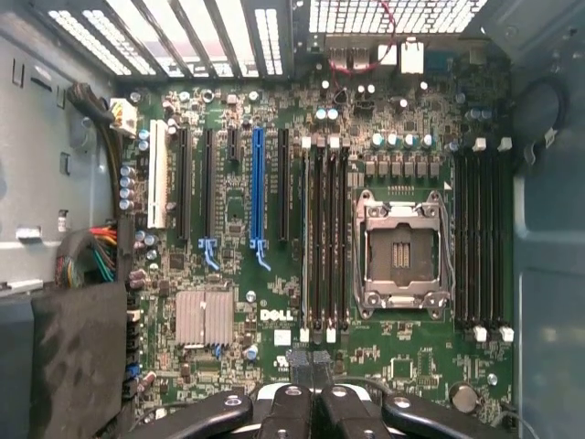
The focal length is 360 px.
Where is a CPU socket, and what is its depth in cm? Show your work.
Location: (398, 247)
Edge pixels: (401, 202), (401, 307)
Apparent size = 307 − 202 = 105 px
Real size ≈ 8.5 cm
Distance from the camera = focal length × real size ÷ apparent size = 360 × 8.5 ÷ 105 = 29.1 cm
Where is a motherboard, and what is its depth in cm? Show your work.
Location: (325, 212)
Edge pixels: (134, 245), (509, 236)
Apparent size = √((509 − 134)² + (245 − 236)²) = 375 px
Real size ≈ 30.4 cm
Distance from the camera = focal length × real size ÷ apparent size = 360 × 30.4 ÷ 375 = 29.2 cm
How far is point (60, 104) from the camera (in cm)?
23.7
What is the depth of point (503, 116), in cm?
29.6
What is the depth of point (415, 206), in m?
0.292
